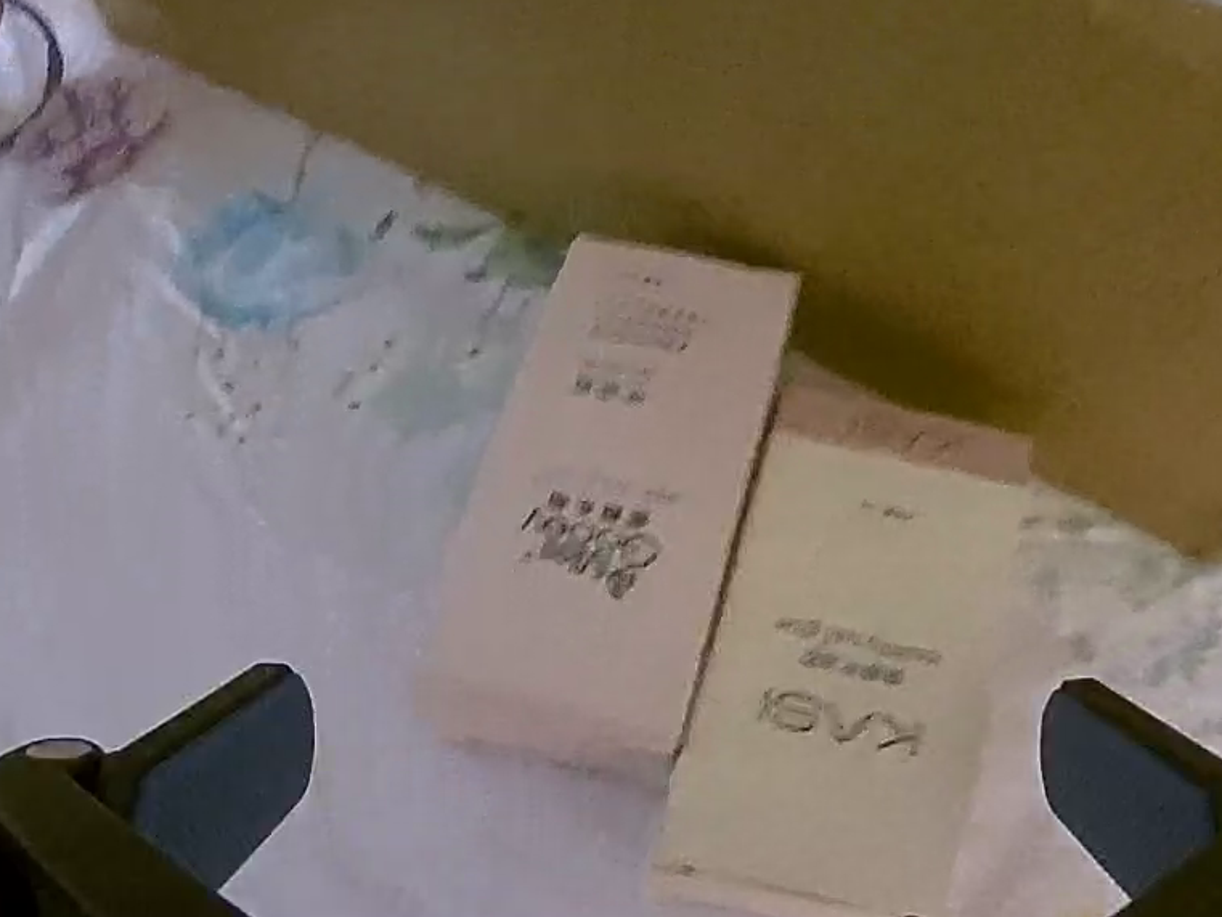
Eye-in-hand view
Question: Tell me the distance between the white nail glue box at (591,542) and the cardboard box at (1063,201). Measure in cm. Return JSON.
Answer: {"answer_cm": 7.9}

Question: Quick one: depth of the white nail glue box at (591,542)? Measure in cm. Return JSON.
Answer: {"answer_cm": 16.5}

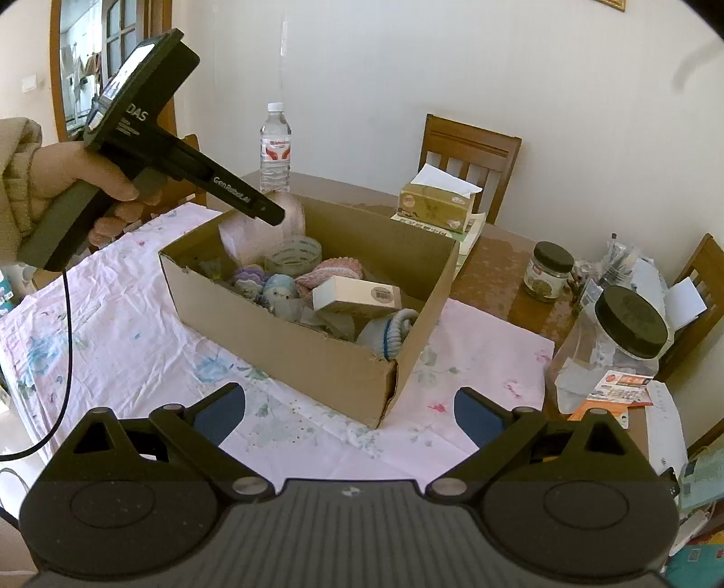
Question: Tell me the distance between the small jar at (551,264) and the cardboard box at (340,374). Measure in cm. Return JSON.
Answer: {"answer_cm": 37.8}

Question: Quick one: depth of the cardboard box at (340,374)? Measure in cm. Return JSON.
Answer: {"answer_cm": 27.7}

